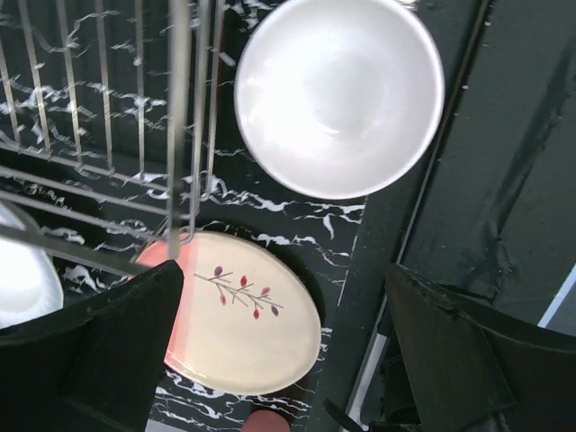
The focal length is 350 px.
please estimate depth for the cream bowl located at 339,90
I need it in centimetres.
22.9
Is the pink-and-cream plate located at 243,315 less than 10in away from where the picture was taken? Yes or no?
No
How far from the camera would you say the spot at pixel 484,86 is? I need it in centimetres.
22.6
